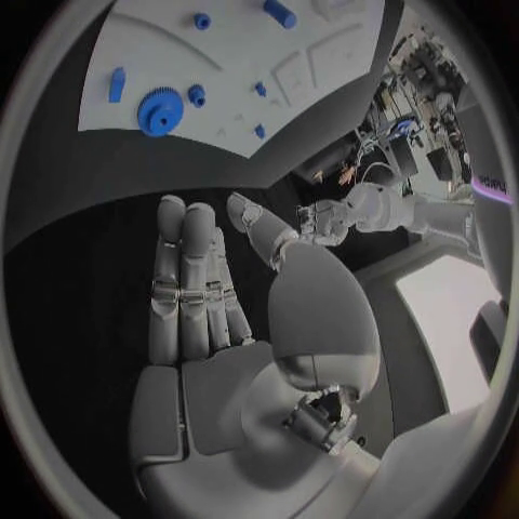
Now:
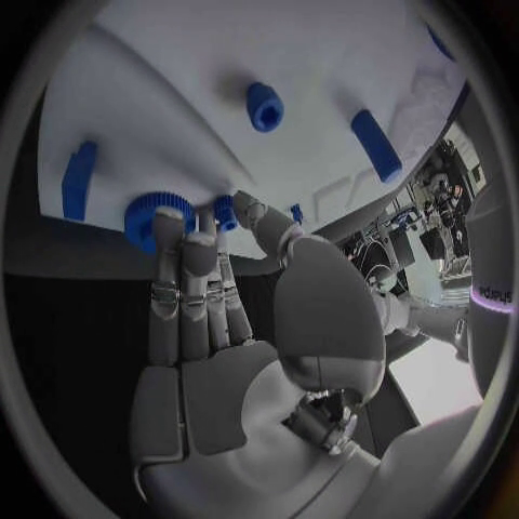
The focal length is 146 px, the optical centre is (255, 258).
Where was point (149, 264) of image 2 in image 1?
[155, 168]
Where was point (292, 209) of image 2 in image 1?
[257, 87]
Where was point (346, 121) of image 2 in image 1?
[262, 9]
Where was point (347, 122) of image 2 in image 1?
[263, 10]
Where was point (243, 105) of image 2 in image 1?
[195, 24]
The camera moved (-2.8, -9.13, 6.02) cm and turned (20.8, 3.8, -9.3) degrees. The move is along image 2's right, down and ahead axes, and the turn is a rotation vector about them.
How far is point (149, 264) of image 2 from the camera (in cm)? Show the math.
Same point in image 1: (155, 168)
Lens distortion: too large to triangulate
Depth ≈ 18.9 cm
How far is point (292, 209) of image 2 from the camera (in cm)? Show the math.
Same point in image 1: (257, 87)
Lens distortion: too large to triangulate
Depth ≈ 17.8 cm
